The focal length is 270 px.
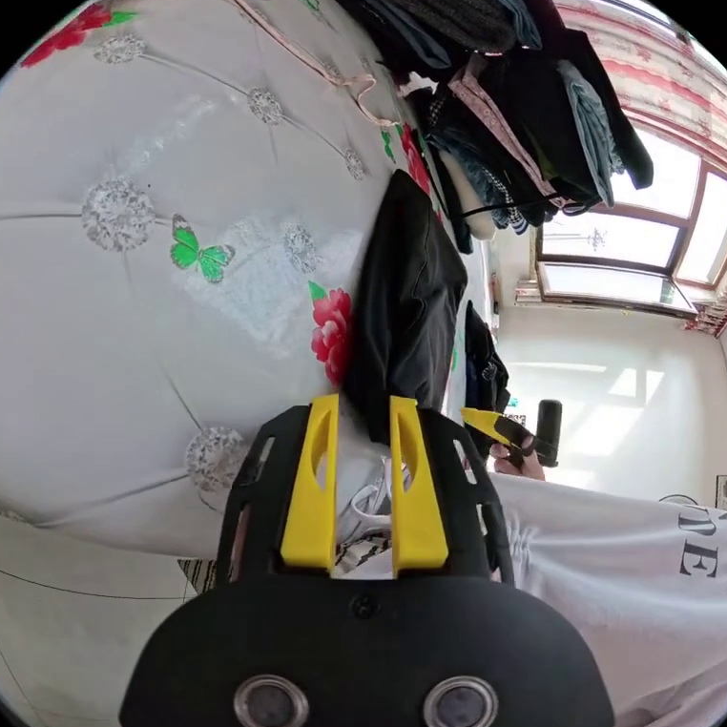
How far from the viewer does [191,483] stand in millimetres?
119

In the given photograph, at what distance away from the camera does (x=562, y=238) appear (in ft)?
7.02

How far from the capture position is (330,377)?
23.7 centimetres

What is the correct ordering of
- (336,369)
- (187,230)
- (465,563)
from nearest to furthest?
1. (465,563)
2. (187,230)
3. (336,369)

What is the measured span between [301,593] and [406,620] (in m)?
0.02

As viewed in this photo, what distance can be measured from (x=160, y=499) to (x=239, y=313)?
116mm

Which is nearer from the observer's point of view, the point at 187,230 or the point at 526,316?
the point at 187,230

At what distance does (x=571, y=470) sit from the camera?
5.998 feet

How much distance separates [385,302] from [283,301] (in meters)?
0.14

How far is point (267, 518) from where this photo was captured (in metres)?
0.06

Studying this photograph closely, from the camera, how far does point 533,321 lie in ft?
8.51

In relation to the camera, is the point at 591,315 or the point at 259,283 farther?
the point at 591,315

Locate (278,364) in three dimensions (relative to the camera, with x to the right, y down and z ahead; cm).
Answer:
(-6.0, 0.0, 18.3)

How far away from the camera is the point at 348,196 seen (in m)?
0.26

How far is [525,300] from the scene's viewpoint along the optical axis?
8.138 ft

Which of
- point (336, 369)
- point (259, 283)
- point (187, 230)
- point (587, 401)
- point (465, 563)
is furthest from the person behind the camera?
point (587, 401)

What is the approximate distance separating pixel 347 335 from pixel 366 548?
0.22 meters

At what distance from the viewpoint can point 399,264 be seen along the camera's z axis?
33.2cm

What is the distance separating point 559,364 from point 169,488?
302.8 centimetres

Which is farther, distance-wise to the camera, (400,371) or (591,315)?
(591,315)

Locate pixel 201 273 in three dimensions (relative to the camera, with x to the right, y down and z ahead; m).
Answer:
(-0.090, -0.052, 0.131)

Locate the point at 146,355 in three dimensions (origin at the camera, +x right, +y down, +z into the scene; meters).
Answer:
(-0.103, -0.007, 0.104)

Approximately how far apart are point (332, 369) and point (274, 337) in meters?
0.07
